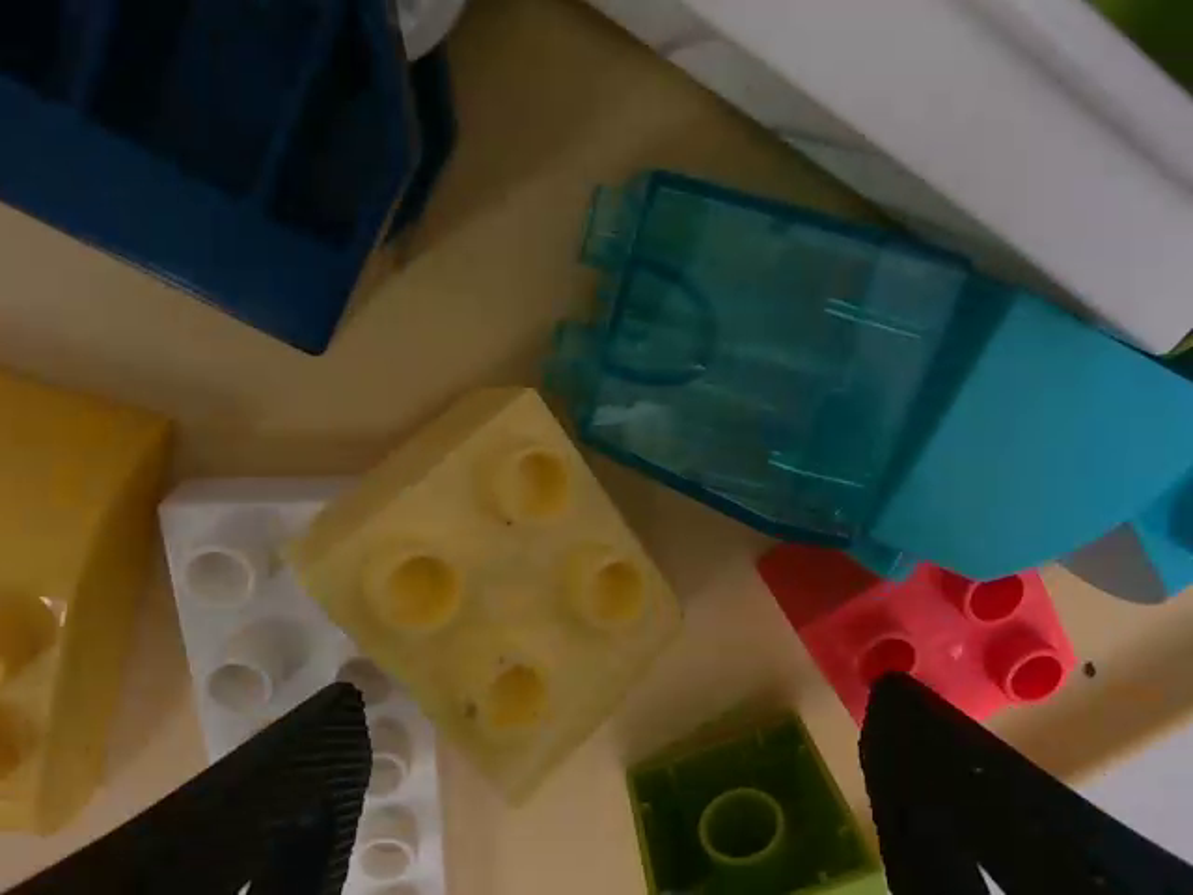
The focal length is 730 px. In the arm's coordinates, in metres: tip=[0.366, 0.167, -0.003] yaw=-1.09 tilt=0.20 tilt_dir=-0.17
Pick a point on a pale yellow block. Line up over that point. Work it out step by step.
Pale yellow block: pixel (489, 593)
Going straight down, the gripper lands at: (616, 718)
Error right in the image ≈ -0.016 m
Error up in the image ≈ 0.020 m
Image right, in the arm's axes = (cos(yaw), sin(yaw)) = (cos(-1.09), sin(-1.09)) = (0.462, -0.887)
Image up, in the arm's axes = (-sin(yaw), cos(yaw)) = (0.887, 0.462)
Move = error right × image right + error up × image up = -0.016 × (0.462, -0.887) + 0.020 × (0.887, 0.462) = (0.010, 0.023) m
Target = tip + move = (0.366, 0.167) + (0.010, 0.023) = (0.376, 0.190) m
Length of the move = √(0.010² + 0.023²) = 0.025 m
Lined up to begin with (within 0.02 m)? 0.025 ≥ 0.02, so no
